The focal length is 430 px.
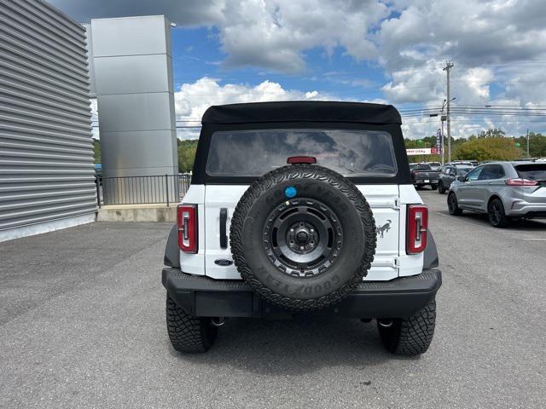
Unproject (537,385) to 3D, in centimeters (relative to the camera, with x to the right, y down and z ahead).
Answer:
(181, 124, 296)

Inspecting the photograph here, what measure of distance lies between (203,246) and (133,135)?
12.2 m

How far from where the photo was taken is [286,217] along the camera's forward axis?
276 centimetres

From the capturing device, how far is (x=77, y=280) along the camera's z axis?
5.94 metres

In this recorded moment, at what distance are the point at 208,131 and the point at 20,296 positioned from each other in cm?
362

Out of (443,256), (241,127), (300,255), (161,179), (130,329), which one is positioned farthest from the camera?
(161,179)

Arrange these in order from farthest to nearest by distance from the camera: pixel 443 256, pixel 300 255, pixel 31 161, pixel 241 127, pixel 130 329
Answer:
pixel 31 161 > pixel 443 256 > pixel 130 329 > pixel 241 127 > pixel 300 255

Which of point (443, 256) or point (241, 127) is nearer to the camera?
point (241, 127)

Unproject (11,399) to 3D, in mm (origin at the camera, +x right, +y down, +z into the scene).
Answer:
(-1729, 1289, 2867)

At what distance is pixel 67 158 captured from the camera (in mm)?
11531

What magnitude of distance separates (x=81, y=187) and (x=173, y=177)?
9.58 feet

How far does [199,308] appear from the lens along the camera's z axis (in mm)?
3010

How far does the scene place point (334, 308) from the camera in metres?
2.91

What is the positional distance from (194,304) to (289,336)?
122 centimetres

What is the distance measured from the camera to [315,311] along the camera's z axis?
287 centimetres

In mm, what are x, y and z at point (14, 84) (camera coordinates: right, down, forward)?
(-5592, -2597, 9398)

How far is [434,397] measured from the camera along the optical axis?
283 centimetres

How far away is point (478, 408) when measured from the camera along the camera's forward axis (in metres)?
2.68

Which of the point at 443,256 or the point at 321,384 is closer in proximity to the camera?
the point at 321,384

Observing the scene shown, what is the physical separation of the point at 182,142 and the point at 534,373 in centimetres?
5311

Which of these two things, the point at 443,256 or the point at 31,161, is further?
the point at 31,161

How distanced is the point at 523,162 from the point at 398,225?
8851 millimetres

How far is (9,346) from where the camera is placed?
12.4 ft
